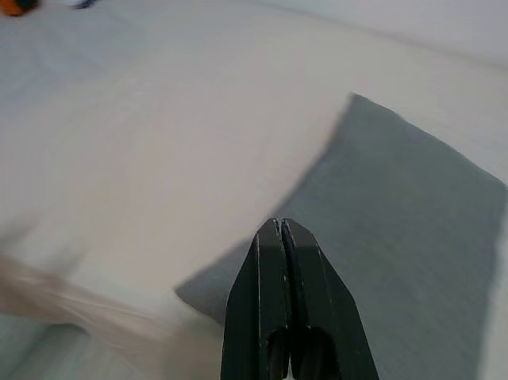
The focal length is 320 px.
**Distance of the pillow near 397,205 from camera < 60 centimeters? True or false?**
True.

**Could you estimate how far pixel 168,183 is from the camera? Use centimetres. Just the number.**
44.2

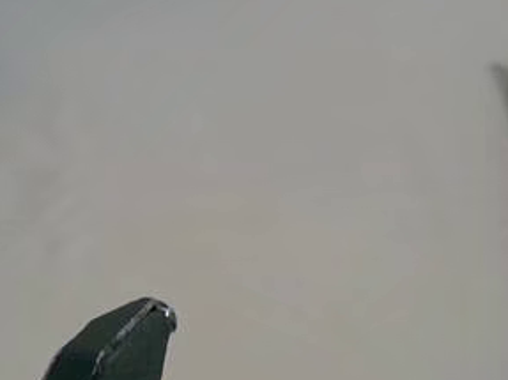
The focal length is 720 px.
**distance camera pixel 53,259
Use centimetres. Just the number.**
45.6

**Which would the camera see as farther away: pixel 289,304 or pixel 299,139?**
pixel 299,139

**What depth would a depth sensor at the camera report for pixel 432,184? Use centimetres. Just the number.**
50.0

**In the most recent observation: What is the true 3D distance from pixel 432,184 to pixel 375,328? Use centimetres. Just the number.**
13.8

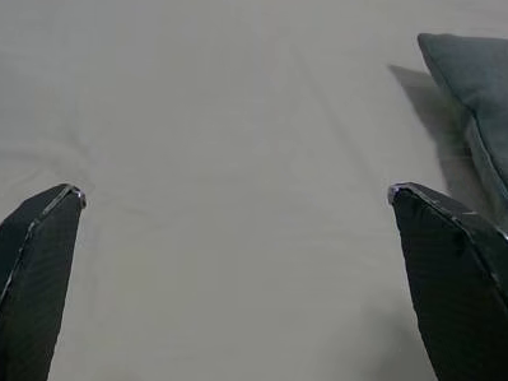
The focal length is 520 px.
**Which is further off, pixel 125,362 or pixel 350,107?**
pixel 350,107

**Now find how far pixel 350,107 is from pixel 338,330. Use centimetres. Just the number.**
25.4

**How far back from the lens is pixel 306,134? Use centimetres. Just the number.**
51.2

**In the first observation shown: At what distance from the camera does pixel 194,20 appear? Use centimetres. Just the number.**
77.5

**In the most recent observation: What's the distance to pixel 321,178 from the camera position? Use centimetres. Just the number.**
47.3

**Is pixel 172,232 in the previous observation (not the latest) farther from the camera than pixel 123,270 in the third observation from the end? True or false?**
True.

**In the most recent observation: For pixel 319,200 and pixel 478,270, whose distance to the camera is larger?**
pixel 319,200

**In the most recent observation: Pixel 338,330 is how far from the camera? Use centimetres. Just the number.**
37.7

